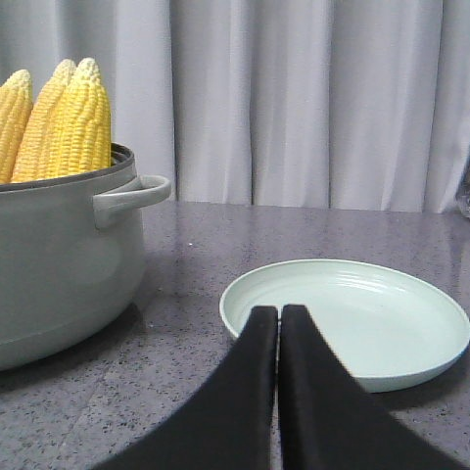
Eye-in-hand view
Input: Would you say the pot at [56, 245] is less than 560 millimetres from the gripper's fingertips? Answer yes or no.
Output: Yes.
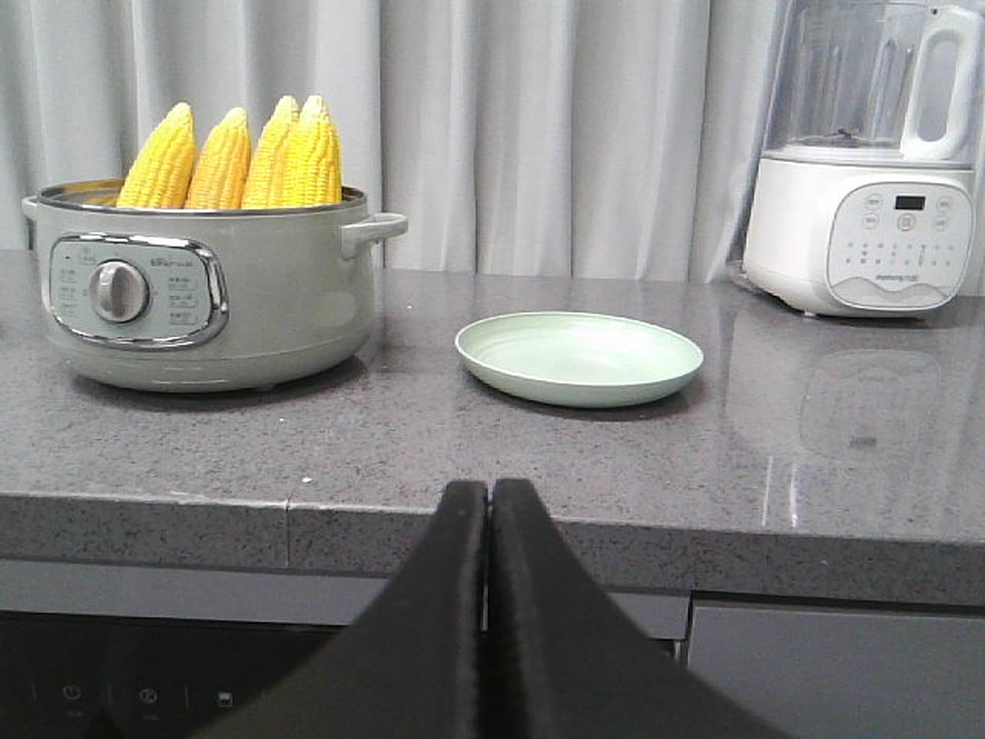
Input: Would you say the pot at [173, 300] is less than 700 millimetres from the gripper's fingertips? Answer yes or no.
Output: Yes.
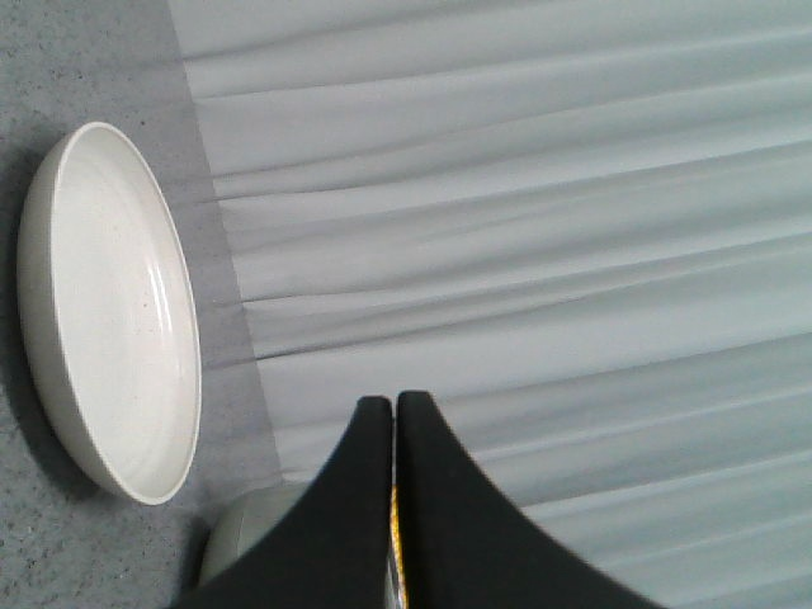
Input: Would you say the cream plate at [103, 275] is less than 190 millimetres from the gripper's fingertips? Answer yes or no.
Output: No.
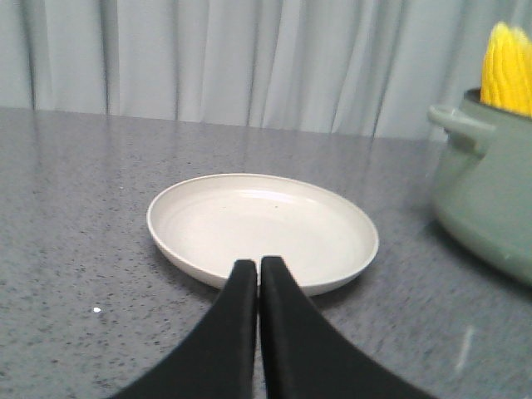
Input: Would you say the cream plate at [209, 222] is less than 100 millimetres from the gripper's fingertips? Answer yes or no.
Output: No.
